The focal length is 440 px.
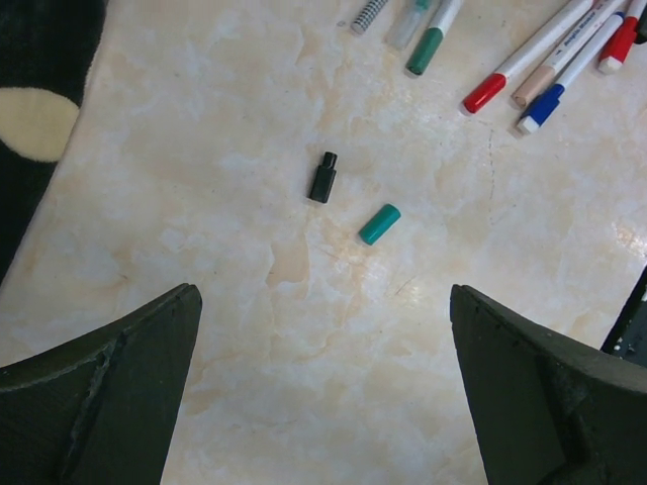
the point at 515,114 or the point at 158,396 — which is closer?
the point at 158,396

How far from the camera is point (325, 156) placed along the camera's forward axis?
0.29 m

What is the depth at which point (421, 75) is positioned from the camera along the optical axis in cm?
30.4

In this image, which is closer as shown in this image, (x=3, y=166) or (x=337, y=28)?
(x=3, y=166)

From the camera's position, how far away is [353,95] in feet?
0.98

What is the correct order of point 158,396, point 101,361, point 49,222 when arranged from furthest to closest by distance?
point 49,222, point 158,396, point 101,361

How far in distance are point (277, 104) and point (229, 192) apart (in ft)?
0.22

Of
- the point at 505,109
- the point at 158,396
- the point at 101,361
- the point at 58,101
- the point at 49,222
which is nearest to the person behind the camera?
the point at 101,361

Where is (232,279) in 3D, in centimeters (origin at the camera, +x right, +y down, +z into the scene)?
(-6.2, 2.5, 29.8)

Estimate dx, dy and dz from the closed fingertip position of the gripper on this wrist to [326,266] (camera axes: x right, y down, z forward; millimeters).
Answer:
(2, -3, 156)

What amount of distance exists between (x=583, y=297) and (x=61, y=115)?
0.38 metres

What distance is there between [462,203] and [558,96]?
0.327 ft

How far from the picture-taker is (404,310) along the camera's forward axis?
313 mm

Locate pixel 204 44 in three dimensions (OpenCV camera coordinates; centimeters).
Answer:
(-7.8, -13.0, 28.6)

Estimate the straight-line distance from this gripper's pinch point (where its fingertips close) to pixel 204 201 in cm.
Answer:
17.0

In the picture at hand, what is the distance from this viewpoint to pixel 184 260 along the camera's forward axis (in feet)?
0.96

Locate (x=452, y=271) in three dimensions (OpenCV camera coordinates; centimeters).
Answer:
(9.3, 2.1, 31.6)

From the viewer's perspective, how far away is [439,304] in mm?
316

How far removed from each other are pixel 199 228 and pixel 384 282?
133 millimetres

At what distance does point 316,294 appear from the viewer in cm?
30.5

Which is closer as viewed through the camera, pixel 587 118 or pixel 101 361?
pixel 101 361

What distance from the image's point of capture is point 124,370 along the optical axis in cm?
9.4

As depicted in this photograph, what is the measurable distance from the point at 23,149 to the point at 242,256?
139 mm

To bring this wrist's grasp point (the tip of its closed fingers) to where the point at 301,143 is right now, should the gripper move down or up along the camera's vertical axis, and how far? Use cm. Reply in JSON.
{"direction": "up", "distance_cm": 8.6}

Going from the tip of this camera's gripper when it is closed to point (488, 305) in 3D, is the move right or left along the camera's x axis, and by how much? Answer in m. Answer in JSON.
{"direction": "right", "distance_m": 0.045}

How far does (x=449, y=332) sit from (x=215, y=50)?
0.26 meters

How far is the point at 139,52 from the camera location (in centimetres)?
28.2
